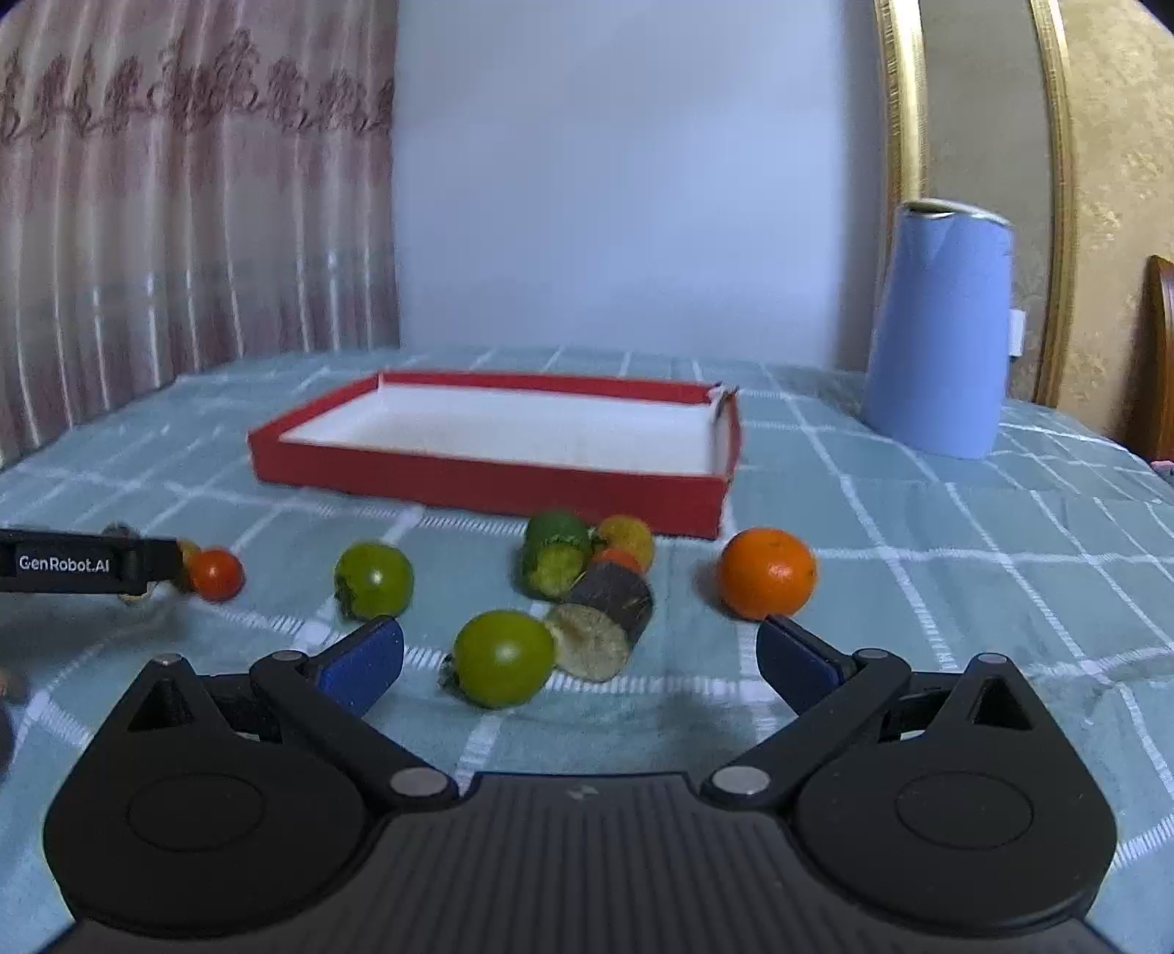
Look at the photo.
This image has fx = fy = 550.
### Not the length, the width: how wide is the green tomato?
About 35 mm

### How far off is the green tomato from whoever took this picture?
About 167 mm

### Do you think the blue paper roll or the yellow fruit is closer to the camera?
The yellow fruit

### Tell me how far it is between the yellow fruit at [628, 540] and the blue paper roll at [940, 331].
About 356 mm

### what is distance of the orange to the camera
About 210 mm

